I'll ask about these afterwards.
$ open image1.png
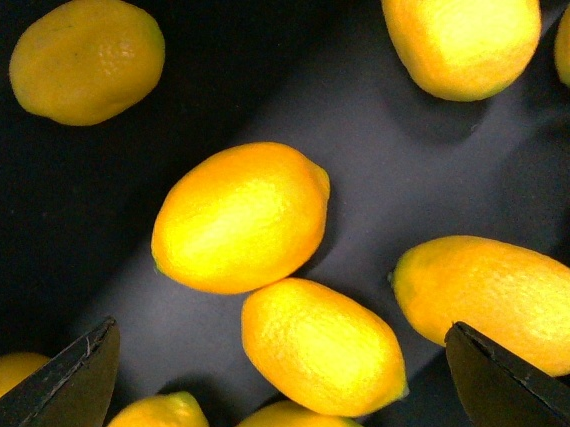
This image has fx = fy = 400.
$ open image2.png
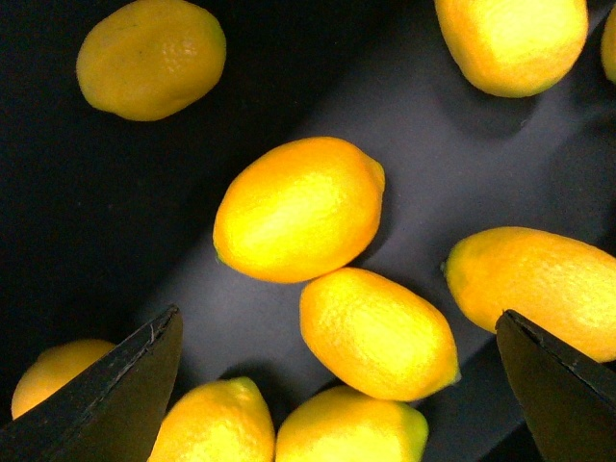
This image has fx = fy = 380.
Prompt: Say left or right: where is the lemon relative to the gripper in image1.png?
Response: left

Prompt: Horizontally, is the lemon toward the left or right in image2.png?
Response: left

